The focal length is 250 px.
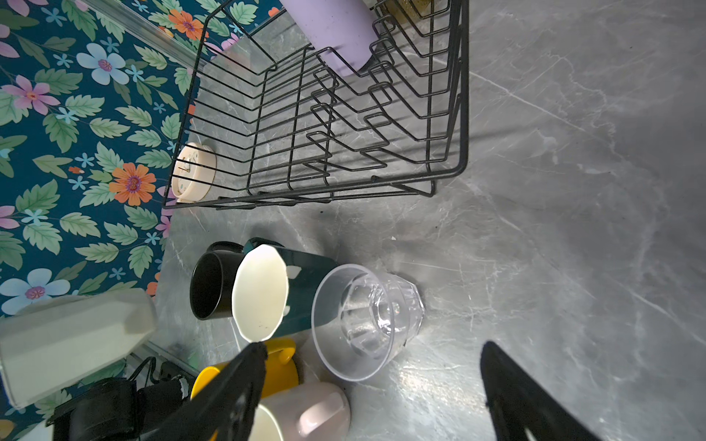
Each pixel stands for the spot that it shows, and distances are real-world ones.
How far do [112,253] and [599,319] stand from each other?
91.6cm

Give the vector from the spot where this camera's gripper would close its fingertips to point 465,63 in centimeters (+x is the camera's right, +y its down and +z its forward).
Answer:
(6.5, -14.3, 7.0)

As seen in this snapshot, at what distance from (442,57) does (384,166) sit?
0.142 metres

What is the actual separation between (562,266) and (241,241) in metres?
0.470

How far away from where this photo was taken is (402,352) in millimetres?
264

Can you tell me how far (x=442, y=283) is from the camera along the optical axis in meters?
0.255

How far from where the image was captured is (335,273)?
22.3 centimetres

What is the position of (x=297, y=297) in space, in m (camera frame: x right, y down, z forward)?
(-0.064, 0.071, 0.220)

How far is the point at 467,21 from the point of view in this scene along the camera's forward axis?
0.171m

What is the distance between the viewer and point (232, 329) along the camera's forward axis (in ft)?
1.386

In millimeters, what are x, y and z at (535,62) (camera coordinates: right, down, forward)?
(166, -142, 248)

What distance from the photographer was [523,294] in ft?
0.712

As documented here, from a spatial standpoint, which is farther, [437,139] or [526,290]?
[437,139]

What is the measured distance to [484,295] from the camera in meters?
0.233

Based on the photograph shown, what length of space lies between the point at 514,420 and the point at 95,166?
0.888 metres

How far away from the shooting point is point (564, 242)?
209mm

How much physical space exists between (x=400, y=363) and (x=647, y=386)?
0.187 meters

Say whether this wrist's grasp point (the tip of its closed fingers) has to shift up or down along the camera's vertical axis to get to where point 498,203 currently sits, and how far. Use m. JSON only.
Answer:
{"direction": "up", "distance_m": 0.059}

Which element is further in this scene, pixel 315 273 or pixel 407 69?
pixel 407 69

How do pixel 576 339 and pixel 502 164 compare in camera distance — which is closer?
pixel 576 339

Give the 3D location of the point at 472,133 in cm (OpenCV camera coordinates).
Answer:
(11.1, -8.0, 26.8)

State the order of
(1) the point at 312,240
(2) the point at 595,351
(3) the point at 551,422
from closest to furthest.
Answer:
(3) the point at 551,422 → (2) the point at 595,351 → (1) the point at 312,240

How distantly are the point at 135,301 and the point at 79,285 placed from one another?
0.462m

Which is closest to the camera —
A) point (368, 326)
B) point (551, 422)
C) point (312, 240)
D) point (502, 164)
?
point (551, 422)

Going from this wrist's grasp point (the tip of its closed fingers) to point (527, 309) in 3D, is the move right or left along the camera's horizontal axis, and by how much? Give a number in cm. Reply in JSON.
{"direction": "right", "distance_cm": 13.7}

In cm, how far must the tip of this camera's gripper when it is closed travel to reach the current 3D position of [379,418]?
23.0

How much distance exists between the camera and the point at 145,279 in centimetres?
65.9
